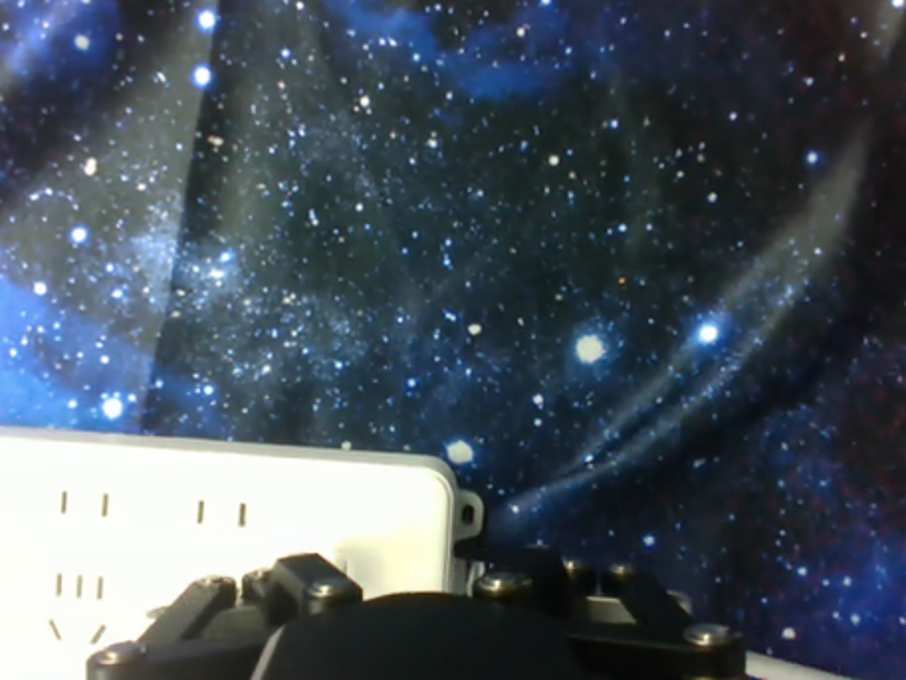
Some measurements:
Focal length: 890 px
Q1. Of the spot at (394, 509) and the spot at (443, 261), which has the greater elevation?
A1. spot at (394, 509)

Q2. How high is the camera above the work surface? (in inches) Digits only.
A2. 11.4

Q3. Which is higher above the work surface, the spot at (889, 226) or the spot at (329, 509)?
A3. spot at (329, 509)

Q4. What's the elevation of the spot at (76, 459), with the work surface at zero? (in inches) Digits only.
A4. 1.0

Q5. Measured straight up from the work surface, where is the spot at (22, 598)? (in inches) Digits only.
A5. 1.1

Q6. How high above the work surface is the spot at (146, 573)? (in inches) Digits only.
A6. 1.2

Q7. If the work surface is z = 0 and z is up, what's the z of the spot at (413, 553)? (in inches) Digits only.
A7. 1.1

